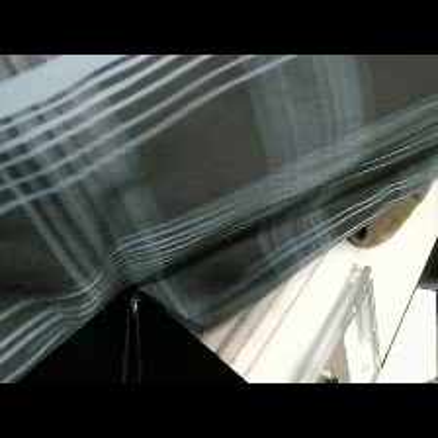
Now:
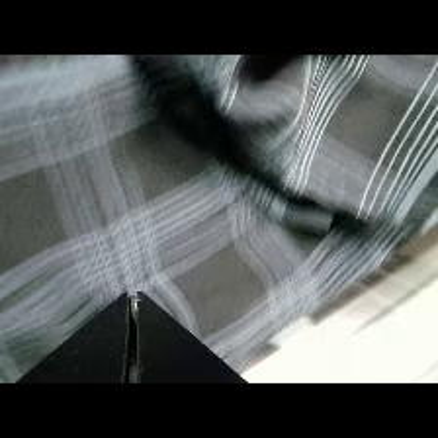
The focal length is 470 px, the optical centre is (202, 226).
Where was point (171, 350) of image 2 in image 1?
on the gripper
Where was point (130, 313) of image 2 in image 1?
on the gripper
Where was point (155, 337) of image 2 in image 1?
on the gripper
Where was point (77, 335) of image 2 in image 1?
on the gripper
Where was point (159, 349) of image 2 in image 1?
on the gripper
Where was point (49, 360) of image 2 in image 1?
on the gripper
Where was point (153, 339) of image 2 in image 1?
on the gripper
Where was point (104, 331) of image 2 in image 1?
on the gripper
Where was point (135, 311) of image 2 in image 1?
on the gripper
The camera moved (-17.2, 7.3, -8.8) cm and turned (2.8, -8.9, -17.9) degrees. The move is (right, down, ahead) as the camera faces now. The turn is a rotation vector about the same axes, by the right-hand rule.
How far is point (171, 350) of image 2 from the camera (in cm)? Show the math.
In image 1: it moves with the camera, so can't triangulate
Depth ~ 11.3 cm
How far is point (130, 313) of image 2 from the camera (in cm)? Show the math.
In image 1: it moves with the camera, so can't triangulate
Depth ~ 14.1 cm
